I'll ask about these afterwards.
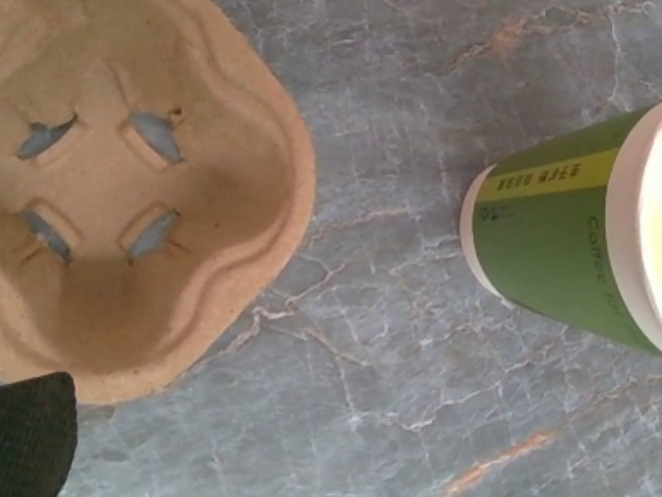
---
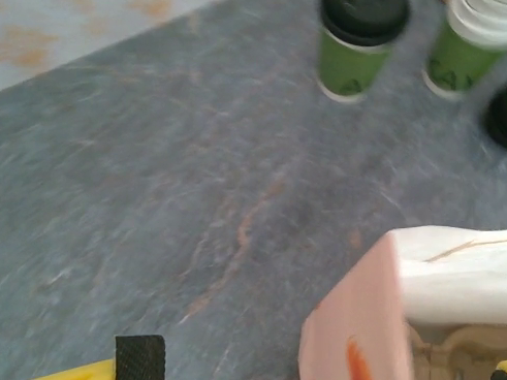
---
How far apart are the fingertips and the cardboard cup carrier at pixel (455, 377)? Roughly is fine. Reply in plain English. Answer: approx 30 cm
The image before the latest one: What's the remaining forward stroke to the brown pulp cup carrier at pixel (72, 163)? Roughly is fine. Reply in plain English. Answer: Approx. 12 cm.
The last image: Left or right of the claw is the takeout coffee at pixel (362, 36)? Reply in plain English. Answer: Right, as far as I can tell.
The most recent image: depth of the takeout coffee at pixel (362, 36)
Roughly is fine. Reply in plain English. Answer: 37 cm.
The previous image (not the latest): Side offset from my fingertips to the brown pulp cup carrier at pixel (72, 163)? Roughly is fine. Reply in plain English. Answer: 10 cm left or so.
